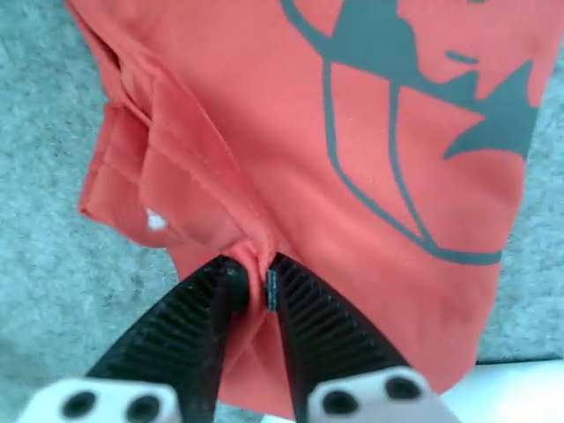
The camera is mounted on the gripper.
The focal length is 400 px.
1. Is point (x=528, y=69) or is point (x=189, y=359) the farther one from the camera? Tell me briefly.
Probably point (x=528, y=69).
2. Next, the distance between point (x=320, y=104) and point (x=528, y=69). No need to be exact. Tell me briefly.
Somewhere around 0.06 m.
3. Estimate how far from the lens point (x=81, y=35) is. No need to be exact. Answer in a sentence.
Its depth is about 0.13 m.
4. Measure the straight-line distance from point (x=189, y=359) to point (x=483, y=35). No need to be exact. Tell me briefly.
Estimated: 0.12 m.
